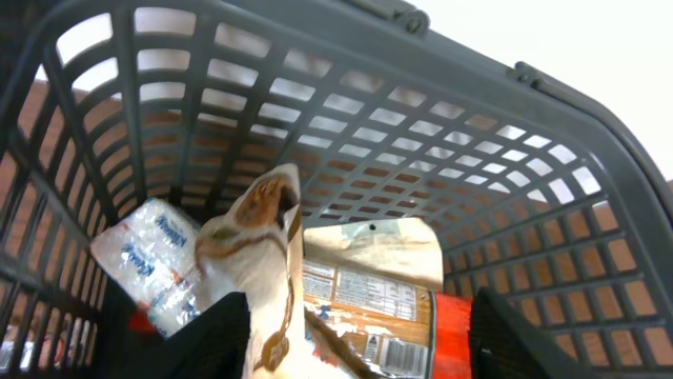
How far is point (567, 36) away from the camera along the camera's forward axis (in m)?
0.32

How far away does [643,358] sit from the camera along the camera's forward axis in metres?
0.27

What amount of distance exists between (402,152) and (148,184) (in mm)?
204

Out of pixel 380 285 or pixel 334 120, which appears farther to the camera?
pixel 380 285

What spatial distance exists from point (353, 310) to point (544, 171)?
23.0cm

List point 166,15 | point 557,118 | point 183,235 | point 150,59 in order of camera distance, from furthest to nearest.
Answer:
point 557,118, point 183,235, point 150,59, point 166,15

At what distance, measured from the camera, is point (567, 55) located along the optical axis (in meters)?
0.35

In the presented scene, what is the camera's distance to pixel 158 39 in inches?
6.39

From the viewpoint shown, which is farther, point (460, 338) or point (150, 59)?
point (460, 338)

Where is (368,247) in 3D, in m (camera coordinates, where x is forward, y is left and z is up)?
(0.378, -0.032, -0.064)

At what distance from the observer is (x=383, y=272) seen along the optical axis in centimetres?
36.2

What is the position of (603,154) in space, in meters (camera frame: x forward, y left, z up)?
(0.300, -0.234, 0.032)

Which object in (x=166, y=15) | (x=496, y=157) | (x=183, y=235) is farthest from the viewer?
(x=496, y=157)

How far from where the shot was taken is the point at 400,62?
0.648 ft

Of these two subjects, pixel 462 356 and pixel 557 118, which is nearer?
pixel 557 118

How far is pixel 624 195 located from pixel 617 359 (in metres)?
0.14

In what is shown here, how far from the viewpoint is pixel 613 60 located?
35.7cm

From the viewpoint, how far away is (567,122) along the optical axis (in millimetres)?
274

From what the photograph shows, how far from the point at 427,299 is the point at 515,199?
148mm

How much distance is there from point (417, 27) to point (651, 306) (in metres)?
0.29

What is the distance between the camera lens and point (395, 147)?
0.926 ft

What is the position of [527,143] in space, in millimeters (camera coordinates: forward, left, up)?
(300, -166, 41)

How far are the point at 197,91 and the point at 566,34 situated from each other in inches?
13.25
